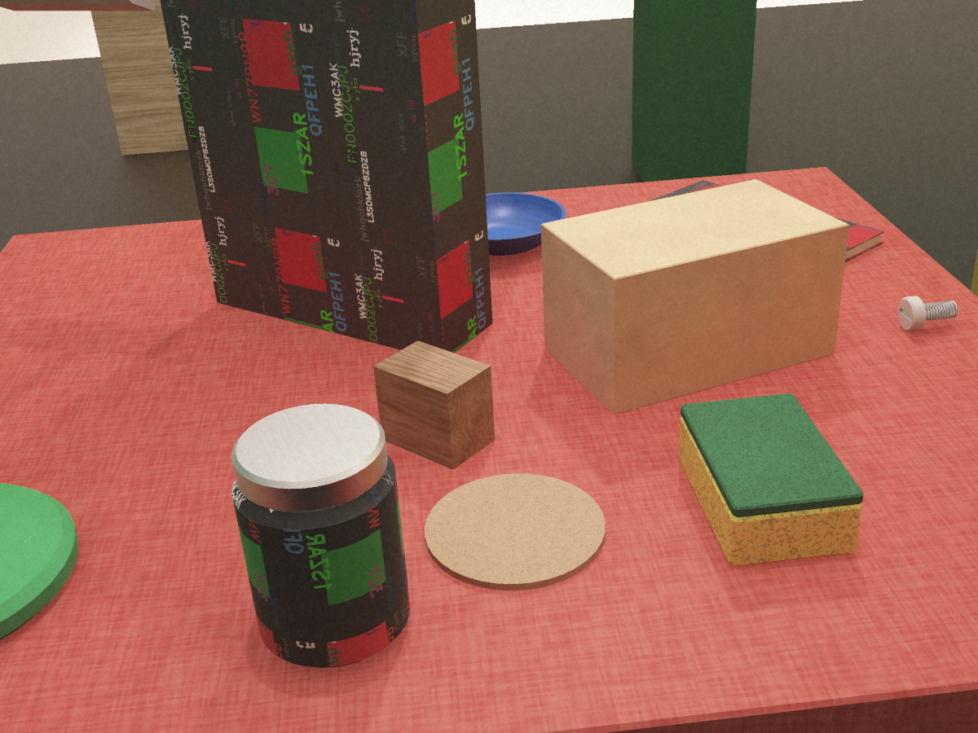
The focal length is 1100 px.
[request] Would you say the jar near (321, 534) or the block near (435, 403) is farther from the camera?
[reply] block
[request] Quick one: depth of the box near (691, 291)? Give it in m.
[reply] 0.638
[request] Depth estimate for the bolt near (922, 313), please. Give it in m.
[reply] 0.714
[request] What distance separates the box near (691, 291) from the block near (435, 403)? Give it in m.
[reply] 0.164
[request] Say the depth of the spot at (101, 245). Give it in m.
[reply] 0.938
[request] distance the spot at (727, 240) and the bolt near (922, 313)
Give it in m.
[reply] 0.160
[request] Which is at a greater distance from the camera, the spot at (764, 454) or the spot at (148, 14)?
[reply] spot at (148, 14)
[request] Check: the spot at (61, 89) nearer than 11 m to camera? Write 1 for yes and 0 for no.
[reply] 1
